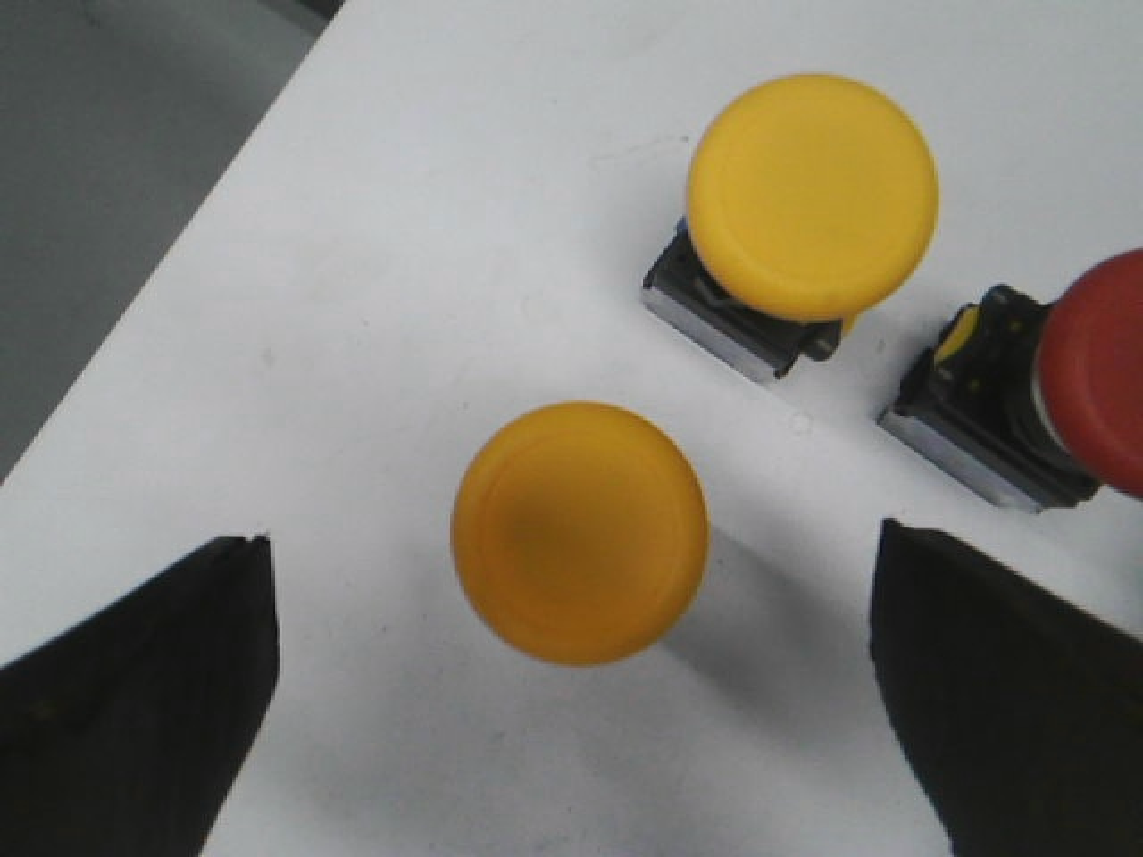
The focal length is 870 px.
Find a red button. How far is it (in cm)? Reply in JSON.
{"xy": [1090, 365], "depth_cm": 13.0}
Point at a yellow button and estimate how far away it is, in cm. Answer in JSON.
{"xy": [581, 534], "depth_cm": 12.8}
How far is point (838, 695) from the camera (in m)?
0.196
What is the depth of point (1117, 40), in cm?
21.5
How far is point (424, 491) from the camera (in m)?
0.204
